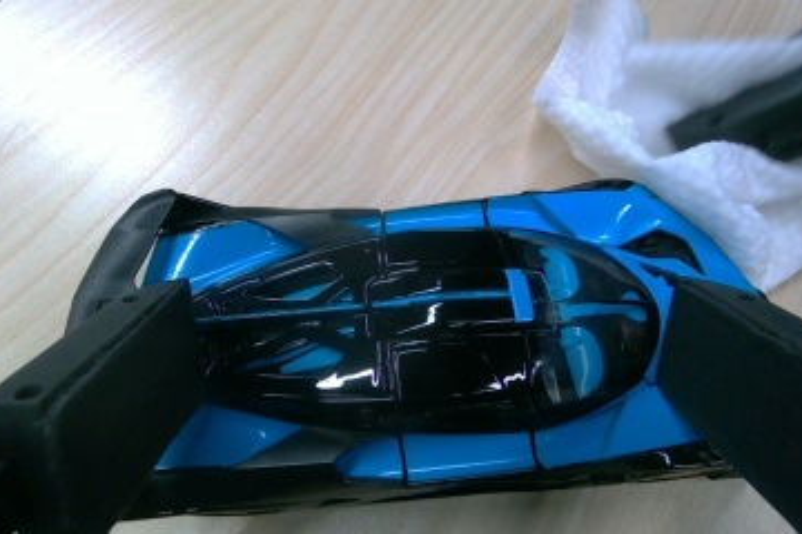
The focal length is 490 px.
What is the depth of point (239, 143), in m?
0.16
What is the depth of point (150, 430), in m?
0.07
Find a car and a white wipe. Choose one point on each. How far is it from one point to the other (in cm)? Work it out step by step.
Car: pixel (431, 337), depth ≈ 9.2 cm
White wipe: pixel (622, 83), depth ≈ 13.2 cm
Offset in the image plane ≈ 8.6 cm
Depth offset = 13.2 - 9.2 = 4.0 cm
Total distance = √(offset in the image plane² + depth offset²) = √(8.6² + 4.0²) = 9.5 cm
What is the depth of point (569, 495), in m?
0.11
